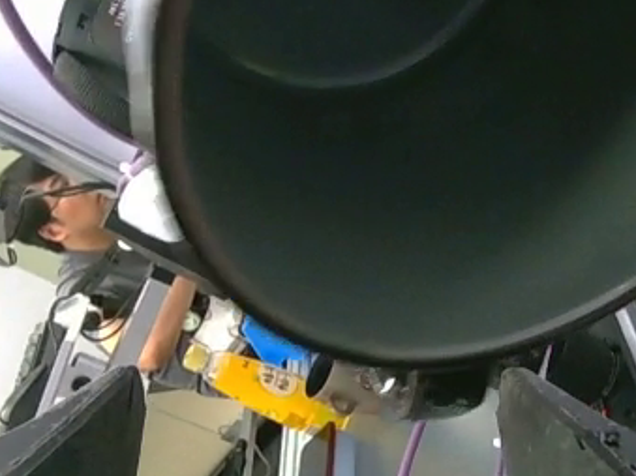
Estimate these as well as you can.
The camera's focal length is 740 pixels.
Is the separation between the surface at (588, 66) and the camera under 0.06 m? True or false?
False

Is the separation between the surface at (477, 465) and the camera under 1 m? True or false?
True

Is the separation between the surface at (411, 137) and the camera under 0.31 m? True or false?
True

